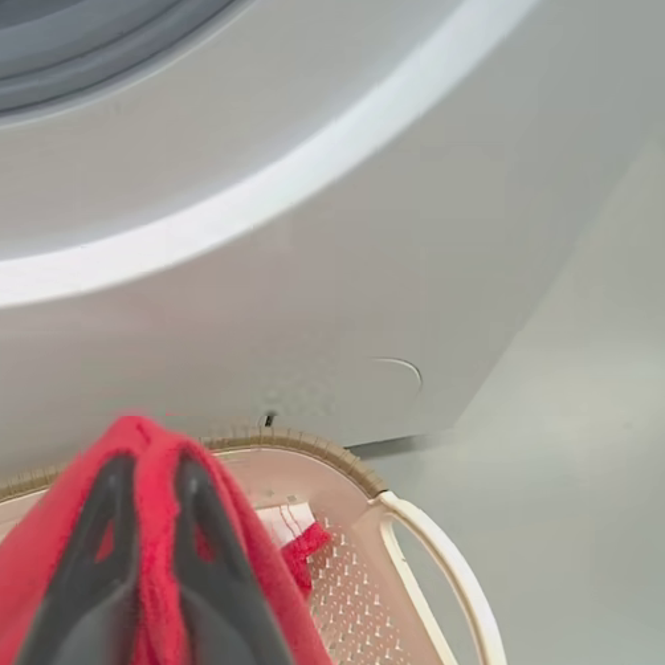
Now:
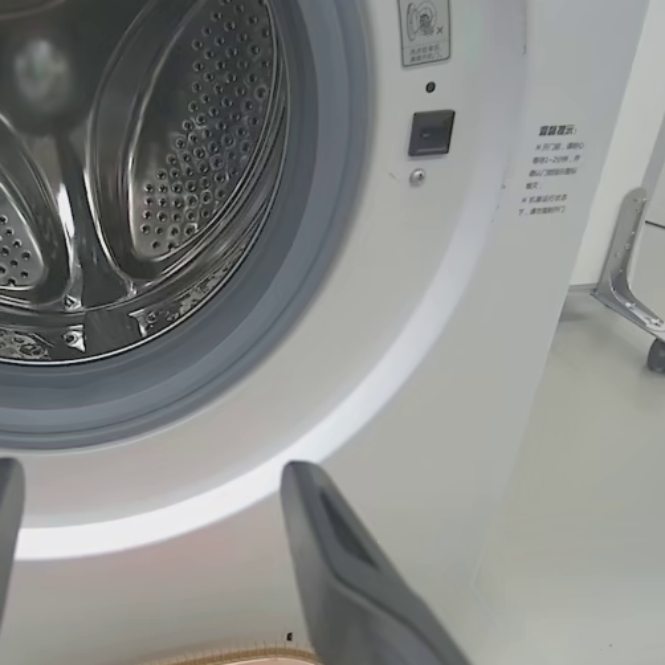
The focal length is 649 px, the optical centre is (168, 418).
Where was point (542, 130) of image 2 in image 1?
out of view
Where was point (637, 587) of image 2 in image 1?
[663, 357]
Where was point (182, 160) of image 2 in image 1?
out of view
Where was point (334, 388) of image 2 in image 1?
[394, 30]
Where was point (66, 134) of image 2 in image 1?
out of view
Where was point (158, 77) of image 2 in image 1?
out of view
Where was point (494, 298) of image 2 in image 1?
out of view
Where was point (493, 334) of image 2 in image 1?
out of view
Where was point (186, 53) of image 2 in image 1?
out of view
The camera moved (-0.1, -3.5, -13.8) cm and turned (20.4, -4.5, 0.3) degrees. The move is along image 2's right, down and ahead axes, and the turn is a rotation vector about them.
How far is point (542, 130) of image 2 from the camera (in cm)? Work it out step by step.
Match in image 1: out of view, so can't triangulate
Depth ≈ 30.7 cm
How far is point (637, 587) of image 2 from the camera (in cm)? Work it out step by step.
Match in image 1: (663, 357)
Lens distortion: too large to triangulate
Depth ≈ 63.3 cm
